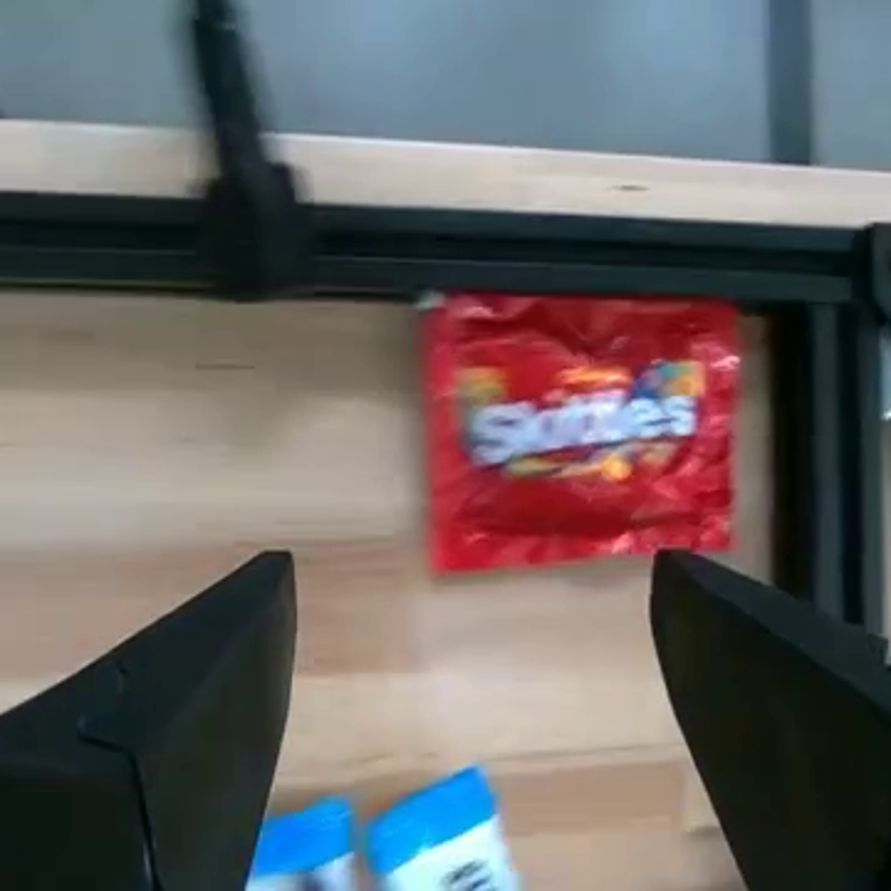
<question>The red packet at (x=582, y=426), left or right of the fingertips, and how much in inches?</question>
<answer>1.4 in right</answer>
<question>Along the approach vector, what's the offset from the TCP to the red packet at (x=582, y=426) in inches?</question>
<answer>4.2 in</answer>
